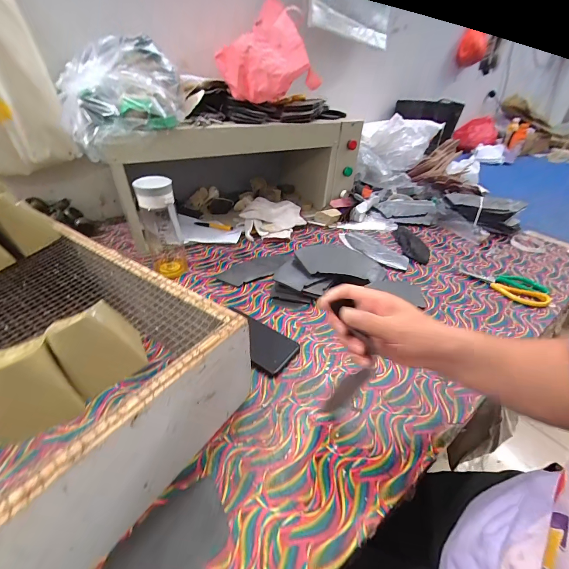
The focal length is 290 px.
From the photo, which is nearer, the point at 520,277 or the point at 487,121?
the point at 520,277

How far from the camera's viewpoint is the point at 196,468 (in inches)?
13.30

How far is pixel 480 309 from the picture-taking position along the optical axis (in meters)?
0.60

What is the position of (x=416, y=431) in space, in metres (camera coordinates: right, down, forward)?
(0.176, 0.196, 0.386)

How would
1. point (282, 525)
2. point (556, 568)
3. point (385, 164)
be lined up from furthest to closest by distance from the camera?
point (385, 164) → point (282, 525) → point (556, 568)

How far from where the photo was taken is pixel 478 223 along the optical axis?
88.9cm

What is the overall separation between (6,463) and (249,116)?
748 mm

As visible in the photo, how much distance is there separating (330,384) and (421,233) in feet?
2.16

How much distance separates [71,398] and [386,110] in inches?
95.37

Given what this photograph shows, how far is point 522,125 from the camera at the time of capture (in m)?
1.75

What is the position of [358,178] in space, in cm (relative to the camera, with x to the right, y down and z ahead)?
(26.8, -38.4, 104.9)

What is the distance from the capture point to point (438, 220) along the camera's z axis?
37.60 inches

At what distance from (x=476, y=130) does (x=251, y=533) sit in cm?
235.1

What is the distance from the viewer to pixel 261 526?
0.30 m

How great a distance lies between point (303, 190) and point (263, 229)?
1.120 ft

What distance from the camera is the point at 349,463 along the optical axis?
0.35m

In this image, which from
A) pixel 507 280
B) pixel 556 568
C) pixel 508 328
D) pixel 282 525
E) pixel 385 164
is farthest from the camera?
pixel 385 164

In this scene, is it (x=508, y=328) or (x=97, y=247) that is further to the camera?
(x=508, y=328)

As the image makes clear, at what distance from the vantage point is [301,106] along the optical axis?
0.77 m

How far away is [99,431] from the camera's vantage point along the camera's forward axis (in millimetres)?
229

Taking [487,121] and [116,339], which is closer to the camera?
[116,339]

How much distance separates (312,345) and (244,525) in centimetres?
26.5

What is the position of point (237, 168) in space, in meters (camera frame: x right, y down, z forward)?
(-0.153, -0.374, 0.933)
